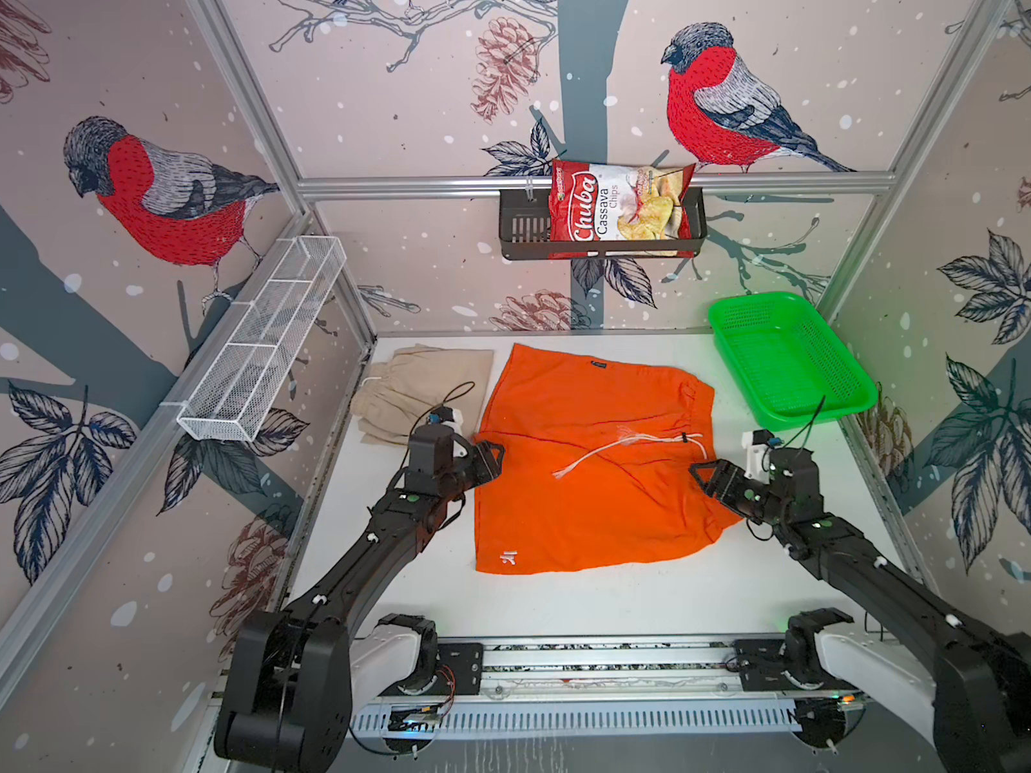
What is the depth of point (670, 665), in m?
0.76
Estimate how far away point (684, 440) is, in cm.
99.7
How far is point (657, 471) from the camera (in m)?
0.96
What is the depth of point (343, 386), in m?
1.18
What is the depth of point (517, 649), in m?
0.78
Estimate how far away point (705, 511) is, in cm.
89.8
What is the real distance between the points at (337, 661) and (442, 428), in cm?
33.9
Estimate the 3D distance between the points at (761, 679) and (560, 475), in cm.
46.9
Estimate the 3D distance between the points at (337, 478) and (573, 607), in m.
0.55
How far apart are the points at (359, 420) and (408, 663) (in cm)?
57.1
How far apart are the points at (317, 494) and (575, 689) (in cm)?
65.6
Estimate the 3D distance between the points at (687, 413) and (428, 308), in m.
0.70
